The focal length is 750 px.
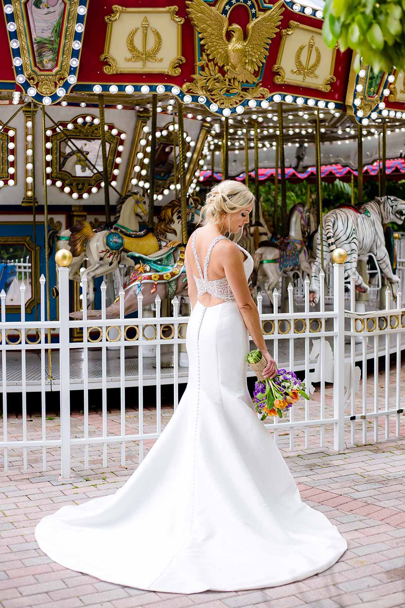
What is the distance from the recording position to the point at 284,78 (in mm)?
7676

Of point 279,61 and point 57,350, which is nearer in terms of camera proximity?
point 279,61

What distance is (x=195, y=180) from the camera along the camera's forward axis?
11.4 metres

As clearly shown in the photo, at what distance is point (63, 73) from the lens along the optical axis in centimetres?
692

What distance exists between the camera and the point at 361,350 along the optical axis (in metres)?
9.34

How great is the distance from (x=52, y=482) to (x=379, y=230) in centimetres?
701

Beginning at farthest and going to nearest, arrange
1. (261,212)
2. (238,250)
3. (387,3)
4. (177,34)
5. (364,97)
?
(261,212)
(364,97)
(177,34)
(238,250)
(387,3)

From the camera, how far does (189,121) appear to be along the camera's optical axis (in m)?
10.2

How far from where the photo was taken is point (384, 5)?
2.74 metres

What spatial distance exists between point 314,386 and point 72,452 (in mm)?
4231

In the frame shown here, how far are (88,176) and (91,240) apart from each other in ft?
3.80

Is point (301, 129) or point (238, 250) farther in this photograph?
point (301, 129)

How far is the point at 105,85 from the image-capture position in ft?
23.5

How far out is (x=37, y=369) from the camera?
8195 mm

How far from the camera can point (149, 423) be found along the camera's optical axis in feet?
23.5

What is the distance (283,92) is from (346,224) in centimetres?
289

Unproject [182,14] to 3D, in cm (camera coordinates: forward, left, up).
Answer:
(694, 19, 268)

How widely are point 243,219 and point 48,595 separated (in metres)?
2.13

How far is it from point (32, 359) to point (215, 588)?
581cm

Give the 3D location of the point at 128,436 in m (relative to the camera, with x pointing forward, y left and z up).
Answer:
(5.52, 0.54, -0.97)

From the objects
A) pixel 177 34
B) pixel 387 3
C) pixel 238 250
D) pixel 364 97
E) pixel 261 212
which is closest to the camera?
pixel 387 3

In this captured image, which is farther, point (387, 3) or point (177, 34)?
point (177, 34)

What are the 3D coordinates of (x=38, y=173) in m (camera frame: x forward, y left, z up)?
(9.38, 2.05, 1.63)
